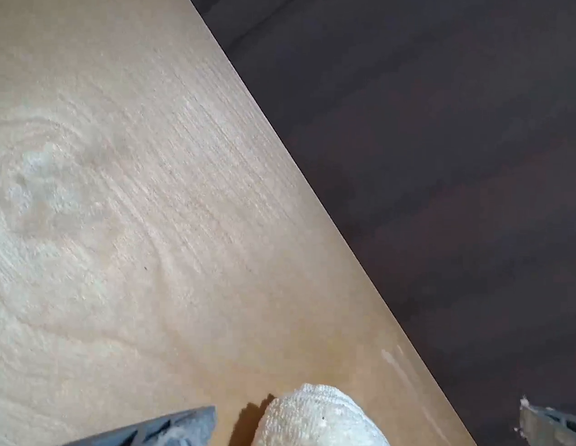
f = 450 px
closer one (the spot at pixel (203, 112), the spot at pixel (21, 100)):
The spot at pixel (21, 100).
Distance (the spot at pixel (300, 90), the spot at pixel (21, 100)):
73 centimetres.
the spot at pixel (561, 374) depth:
86 centimetres.
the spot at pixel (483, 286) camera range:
88 centimetres.
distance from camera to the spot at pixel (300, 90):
88 centimetres.
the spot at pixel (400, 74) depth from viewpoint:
80 centimetres.
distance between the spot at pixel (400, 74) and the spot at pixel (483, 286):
46 centimetres.
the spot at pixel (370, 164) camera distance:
89 centimetres.
